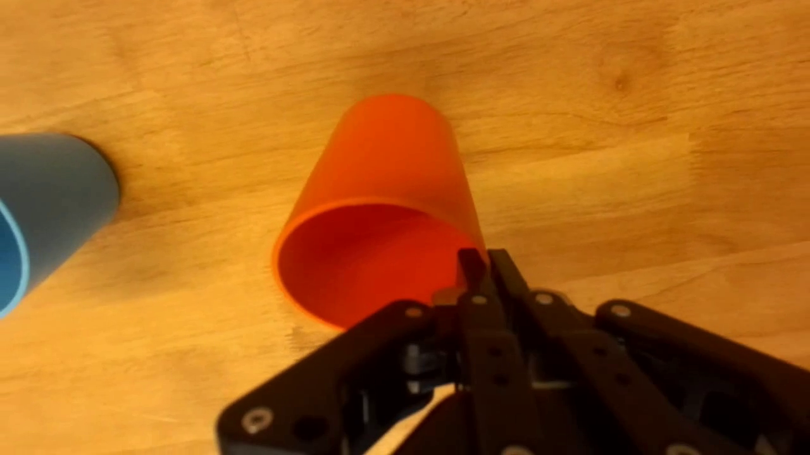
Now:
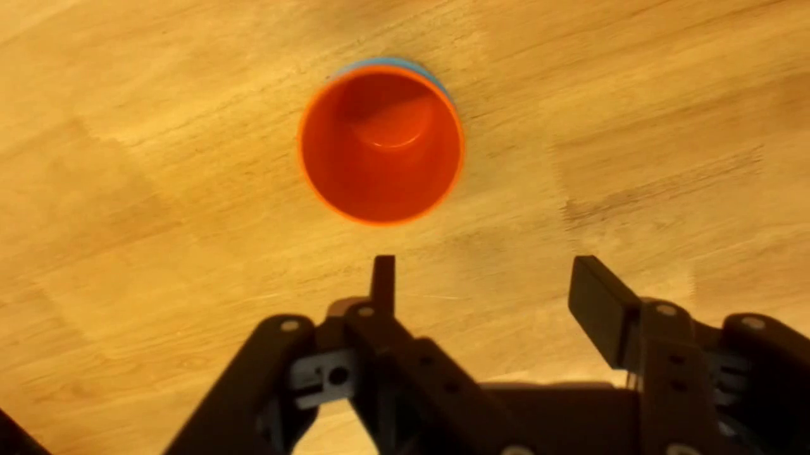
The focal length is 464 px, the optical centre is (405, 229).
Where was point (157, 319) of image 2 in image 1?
out of view
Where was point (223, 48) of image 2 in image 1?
out of view
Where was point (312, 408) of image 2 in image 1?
on the gripper
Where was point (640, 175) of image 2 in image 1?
hidden
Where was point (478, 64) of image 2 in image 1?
[174, 164]
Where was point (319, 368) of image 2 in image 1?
on the gripper
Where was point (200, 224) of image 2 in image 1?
out of view
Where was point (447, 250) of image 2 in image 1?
[158, 365]
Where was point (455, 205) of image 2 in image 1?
[163, 316]
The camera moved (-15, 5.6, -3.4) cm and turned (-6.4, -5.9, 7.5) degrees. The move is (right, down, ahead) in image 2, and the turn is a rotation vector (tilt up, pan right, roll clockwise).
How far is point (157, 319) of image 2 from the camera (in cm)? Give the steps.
In image 1: out of view, so can't triangulate
Estimated depth ≈ 40.8 cm
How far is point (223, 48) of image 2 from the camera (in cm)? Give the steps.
In image 1: out of view, so can't triangulate
Estimated depth ≈ 29.6 cm
